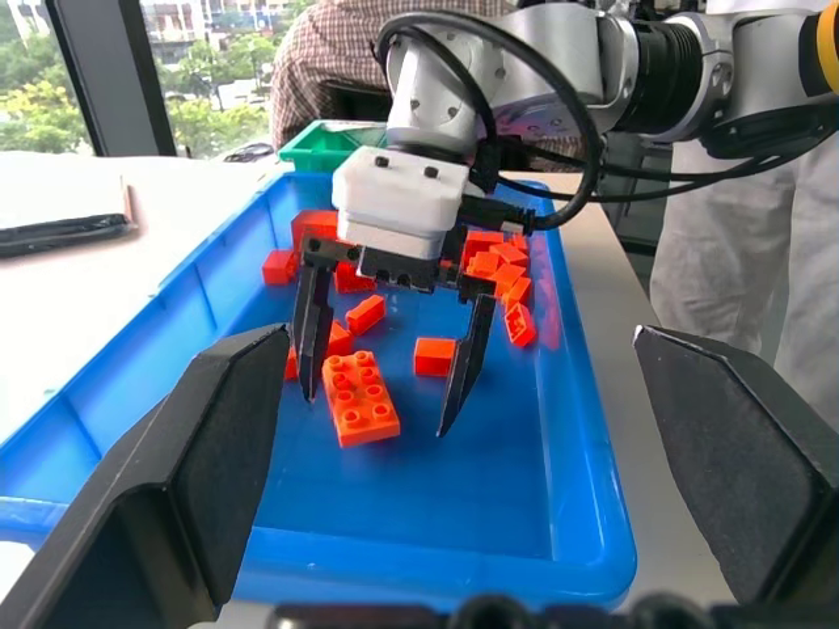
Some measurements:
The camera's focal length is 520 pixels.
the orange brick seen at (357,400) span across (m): 0.03
